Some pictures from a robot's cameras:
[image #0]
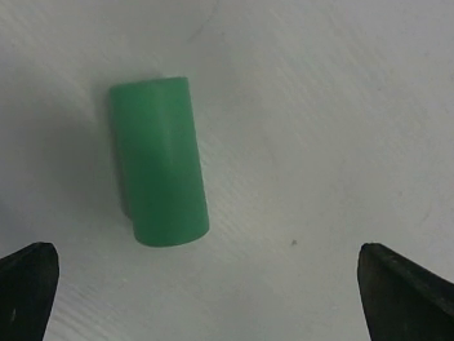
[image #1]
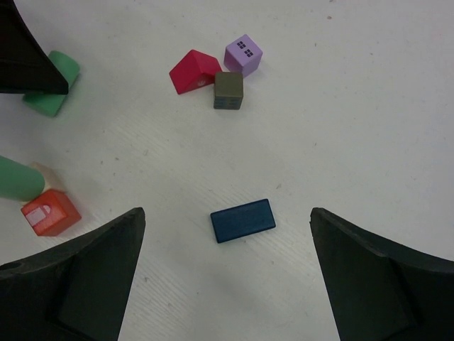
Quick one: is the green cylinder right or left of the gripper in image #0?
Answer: Left
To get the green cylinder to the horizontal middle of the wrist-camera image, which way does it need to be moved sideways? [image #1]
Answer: Right
